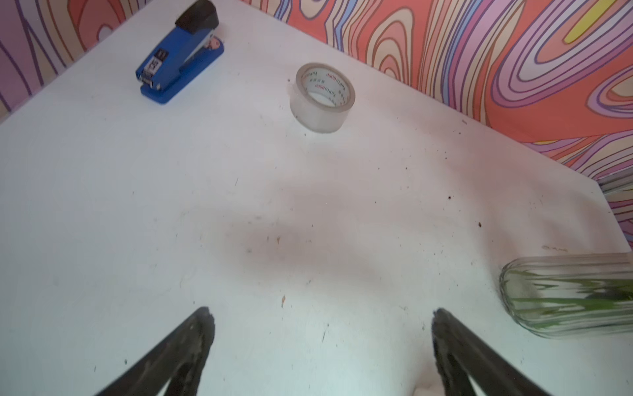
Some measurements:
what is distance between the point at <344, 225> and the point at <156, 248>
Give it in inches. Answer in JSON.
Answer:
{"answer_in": 8.4}
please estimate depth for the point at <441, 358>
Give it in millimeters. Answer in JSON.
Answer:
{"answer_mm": 83}
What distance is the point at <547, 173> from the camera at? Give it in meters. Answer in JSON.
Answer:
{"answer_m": 0.543}
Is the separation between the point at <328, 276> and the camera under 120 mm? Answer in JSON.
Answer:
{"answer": false}
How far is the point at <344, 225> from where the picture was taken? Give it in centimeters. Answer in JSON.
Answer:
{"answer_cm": 30.2}
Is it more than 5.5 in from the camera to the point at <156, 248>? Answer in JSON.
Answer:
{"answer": true}
